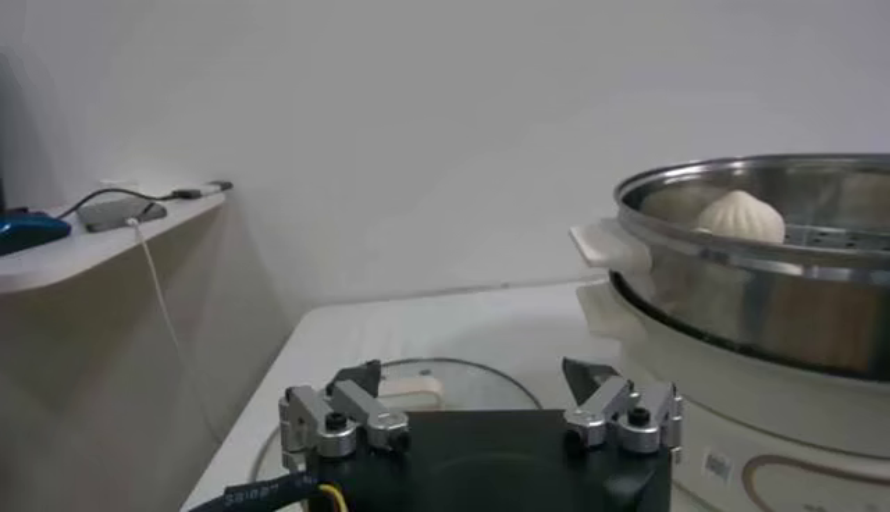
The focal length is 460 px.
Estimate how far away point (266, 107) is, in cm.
67.7
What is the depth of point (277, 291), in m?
0.781
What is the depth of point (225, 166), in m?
0.709
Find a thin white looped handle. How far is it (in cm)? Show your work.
Location: (613, 249)
Edge pixels: (576, 246), (645, 246)
Span in the image = 645 - 576 = 69 px
Physical span ≈ 5.3 cm
Depth = focal length · physical span / span in the image = 460 · 5.3 / 69 = 35.3 cm
